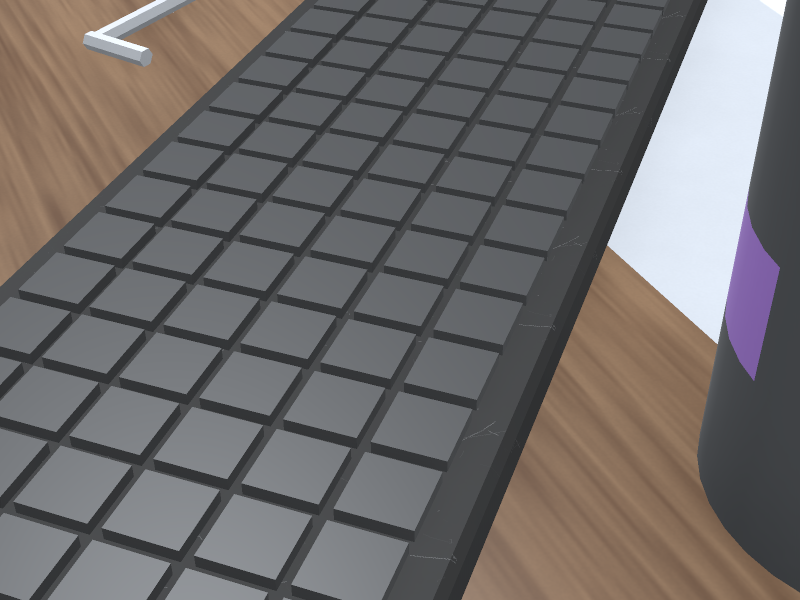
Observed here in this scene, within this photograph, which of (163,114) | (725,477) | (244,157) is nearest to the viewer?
(725,477)

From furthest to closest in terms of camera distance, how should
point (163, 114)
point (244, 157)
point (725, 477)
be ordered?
point (163, 114) > point (244, 157) > point (725, 477)

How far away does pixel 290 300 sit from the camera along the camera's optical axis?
0.278m

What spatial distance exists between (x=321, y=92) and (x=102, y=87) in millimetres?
85

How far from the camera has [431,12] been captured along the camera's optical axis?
402 mm

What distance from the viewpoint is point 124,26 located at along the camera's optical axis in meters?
0.424

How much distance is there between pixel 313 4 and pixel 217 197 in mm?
129

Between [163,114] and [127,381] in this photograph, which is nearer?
[127,381]

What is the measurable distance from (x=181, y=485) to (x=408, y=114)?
0.158 meters

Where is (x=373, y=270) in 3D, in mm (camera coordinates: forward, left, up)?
(290, 6, 7)

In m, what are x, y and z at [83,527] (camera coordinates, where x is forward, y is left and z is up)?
(0.223, 0.058, -0.042)

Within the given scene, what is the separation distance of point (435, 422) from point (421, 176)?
9.5 centimetres

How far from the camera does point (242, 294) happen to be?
282 mm

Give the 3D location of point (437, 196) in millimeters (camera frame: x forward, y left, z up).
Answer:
(311, -10, 27)

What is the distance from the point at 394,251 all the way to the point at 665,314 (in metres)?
0.069

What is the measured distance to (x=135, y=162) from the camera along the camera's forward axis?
33.1 cm

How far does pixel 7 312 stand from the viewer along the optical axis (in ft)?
0.896

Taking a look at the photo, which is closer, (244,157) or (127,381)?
(127,381)

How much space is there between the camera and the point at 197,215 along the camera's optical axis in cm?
30.5

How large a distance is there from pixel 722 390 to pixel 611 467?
3.7cm

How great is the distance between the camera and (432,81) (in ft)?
1.211

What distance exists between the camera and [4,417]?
9.65 inches
